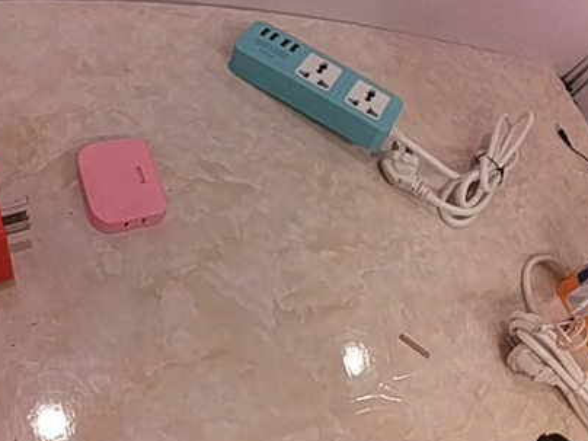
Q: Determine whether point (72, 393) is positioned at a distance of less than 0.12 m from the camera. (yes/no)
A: No.
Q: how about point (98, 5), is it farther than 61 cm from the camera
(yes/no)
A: No.
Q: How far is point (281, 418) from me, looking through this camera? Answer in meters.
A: Approx. 0.322 m.
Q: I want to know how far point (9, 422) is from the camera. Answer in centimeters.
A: Approx. 25.2 cm.
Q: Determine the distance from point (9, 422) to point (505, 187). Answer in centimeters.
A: Approx. 52.7 cm.
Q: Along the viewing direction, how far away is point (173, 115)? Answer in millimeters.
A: Approx. 407 mm.
